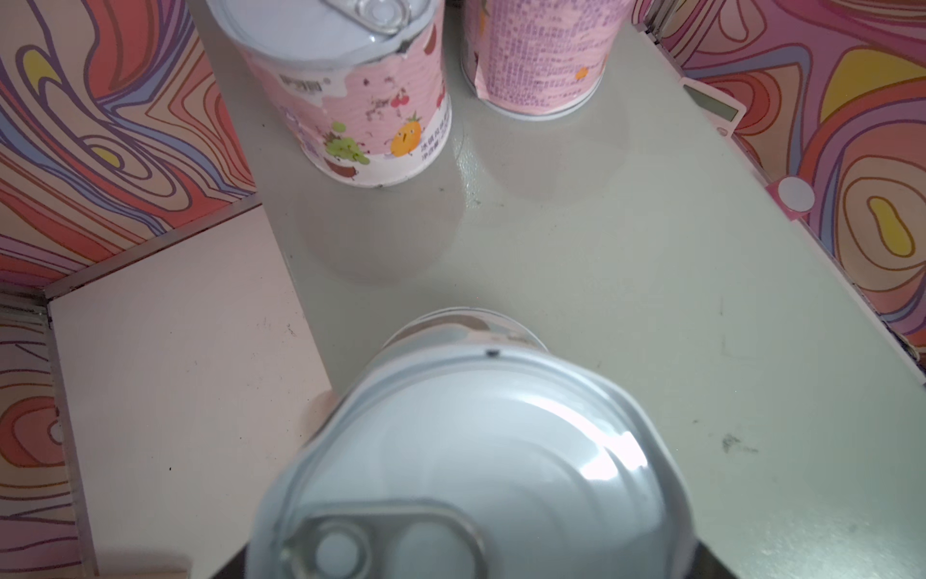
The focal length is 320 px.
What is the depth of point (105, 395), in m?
0.455
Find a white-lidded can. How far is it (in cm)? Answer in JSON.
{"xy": [483, 463], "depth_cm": 6.2}
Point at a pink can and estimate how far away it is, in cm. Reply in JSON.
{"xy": [535, 45], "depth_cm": 12.6}
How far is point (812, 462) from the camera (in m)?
0.123
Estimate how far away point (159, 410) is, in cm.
45.1
